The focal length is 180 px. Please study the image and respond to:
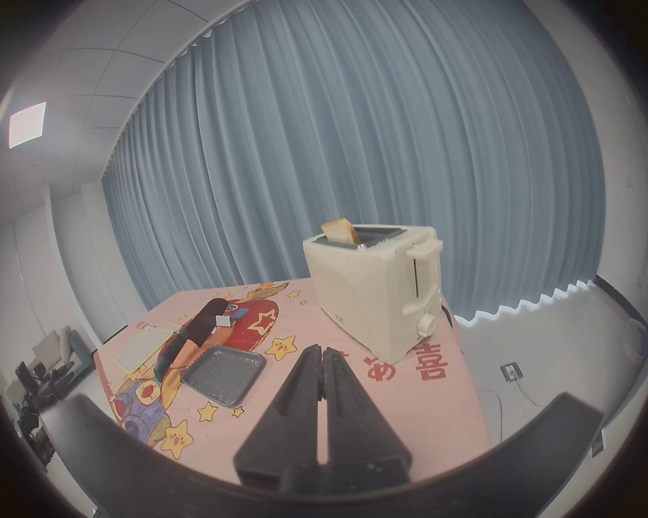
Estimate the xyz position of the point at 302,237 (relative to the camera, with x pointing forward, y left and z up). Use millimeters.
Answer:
(1084, 130, 132)

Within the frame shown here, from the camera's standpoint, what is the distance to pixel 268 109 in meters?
0.84

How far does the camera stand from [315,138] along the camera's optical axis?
85.7 cm

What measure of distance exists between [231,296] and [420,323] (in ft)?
2.01

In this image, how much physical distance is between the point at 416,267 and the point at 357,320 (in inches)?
4.43

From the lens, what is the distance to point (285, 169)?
958 mm

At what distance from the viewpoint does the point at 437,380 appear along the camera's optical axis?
170 millimetres

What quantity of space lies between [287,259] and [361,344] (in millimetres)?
946

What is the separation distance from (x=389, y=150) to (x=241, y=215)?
102.2 centimetres

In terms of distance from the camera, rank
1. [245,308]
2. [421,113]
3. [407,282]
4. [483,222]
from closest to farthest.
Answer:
[407,282] → [245,308] → [421,113] → [483,222]

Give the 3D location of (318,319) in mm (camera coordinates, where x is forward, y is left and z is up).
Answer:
(356, 11, -129)

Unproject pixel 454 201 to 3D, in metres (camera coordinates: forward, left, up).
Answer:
(0.819, -0.732, 0.320)

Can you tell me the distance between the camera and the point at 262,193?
3.436 ft

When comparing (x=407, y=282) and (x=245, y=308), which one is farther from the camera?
(x=245, y=308)

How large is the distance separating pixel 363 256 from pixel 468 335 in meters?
1.30

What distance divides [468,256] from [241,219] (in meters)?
1.54

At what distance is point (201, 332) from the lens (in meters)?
0.35

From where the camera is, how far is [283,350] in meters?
0.29

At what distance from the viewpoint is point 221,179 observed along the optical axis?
106.1 centimetres

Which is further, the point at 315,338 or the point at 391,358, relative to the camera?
the point at 315,338

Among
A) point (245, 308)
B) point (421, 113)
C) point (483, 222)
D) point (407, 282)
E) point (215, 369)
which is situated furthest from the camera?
point (483, 222)

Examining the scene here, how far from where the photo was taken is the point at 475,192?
2.480 ft

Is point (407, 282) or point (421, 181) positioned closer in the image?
point (407, 282)
